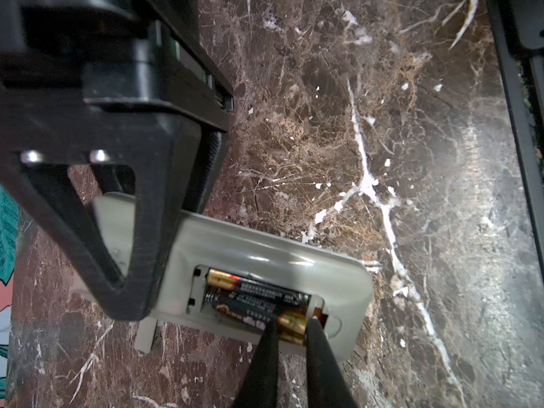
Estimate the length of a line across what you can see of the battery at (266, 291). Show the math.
Actual size ≈ 4.4 cm
Edges: (208, 274), (307, 304)
Size in the image = √((307 − 208)² + (304 − 274)²) = 103 px
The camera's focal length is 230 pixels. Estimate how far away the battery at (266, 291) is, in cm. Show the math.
Distance from the camera = focal length × actual size ÷ size in the image = 230 × 4.4 ÷ 103 = 9.8 cm
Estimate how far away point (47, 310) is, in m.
0.363
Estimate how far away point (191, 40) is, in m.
0.080
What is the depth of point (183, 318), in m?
0.102
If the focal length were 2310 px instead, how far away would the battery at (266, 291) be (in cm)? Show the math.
Distance from the camera = focal length × actual size ÷ size in the image = 2310 × 4.4 ÷ 103 = 98.7 cm
